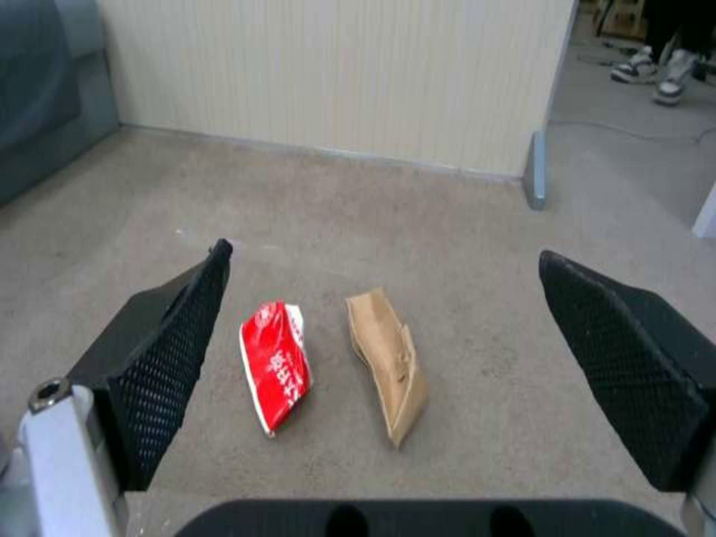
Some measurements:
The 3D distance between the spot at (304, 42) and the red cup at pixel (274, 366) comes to 72 centimetres.
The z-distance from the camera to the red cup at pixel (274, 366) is 50 centimetres.
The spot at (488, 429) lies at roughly 50 centimetres from the camera.
